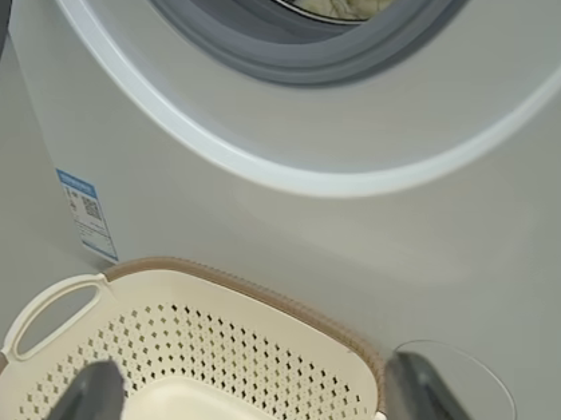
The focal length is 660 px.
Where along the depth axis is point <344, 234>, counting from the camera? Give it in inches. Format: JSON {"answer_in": 20.1}
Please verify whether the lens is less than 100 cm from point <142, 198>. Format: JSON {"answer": true}
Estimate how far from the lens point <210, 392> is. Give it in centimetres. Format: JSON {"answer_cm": 63.5}
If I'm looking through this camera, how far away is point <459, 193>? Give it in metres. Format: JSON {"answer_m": 0.424}
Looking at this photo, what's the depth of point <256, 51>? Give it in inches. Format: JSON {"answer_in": 19.6}
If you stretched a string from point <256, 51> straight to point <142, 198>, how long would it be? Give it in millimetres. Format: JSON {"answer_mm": 229}
